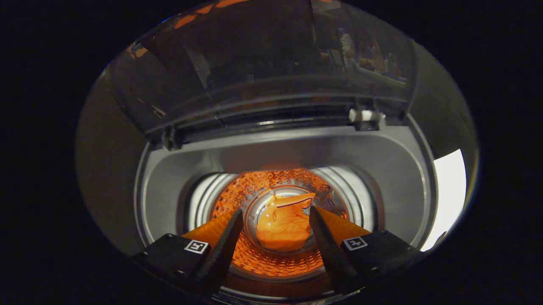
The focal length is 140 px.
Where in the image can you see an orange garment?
[284, 227]

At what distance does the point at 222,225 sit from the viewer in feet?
0.348
